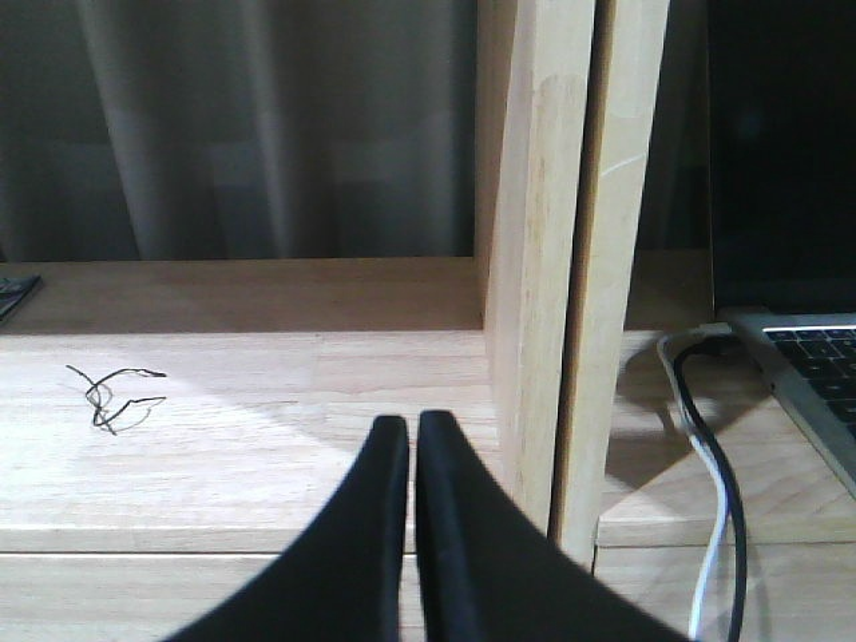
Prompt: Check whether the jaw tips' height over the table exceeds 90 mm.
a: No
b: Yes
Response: b

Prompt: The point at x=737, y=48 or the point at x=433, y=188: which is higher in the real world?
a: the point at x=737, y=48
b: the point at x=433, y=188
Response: a

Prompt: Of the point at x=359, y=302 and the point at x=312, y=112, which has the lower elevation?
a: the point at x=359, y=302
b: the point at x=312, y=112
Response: a

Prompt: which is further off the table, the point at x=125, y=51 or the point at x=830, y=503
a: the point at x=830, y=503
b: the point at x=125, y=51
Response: b

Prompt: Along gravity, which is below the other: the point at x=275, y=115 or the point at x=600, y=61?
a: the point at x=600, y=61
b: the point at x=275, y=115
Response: b

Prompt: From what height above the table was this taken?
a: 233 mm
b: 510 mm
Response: a

